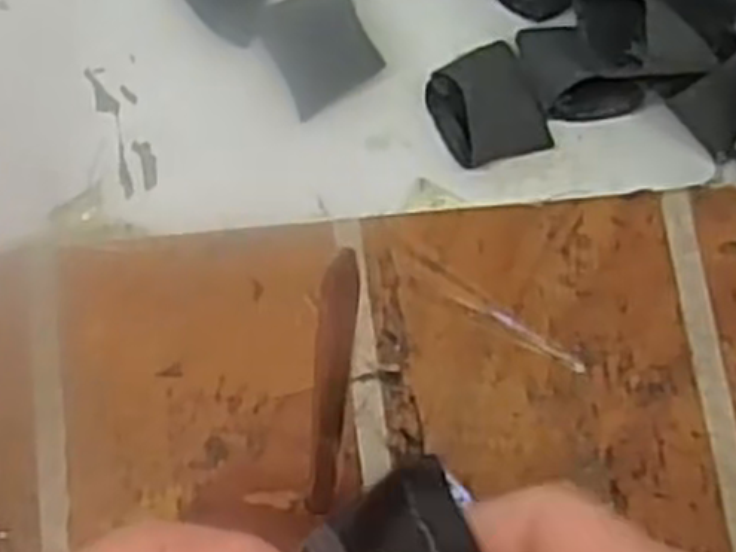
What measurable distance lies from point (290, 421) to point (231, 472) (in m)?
0.024

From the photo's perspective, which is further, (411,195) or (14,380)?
(411,195)

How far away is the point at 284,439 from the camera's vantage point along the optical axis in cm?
35.6

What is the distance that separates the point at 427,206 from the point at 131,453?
0.419 ft

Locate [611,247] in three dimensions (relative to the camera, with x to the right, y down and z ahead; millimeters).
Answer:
(78, -10, 380)

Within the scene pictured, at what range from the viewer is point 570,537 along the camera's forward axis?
24.8 centimetres

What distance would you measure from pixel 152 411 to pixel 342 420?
2.34 inches

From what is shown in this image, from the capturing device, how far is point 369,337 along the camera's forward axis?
1.199ft

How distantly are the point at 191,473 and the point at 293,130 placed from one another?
0.125 m

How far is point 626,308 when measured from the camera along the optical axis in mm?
375

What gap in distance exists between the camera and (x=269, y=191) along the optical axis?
38.9 centimetres

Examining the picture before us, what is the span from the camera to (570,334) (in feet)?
1.220

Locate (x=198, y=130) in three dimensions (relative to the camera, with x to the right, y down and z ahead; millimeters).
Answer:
(-60, -51, 394)

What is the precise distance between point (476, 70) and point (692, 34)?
0.069 m

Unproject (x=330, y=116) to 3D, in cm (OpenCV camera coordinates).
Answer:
(-1.3, -5.6, 40.0)

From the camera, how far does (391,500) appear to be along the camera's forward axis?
253mm

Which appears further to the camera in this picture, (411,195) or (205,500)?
(411,195)

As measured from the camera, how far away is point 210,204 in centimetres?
38.5

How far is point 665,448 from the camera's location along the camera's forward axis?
1.198ft

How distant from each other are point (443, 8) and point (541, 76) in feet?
0.152
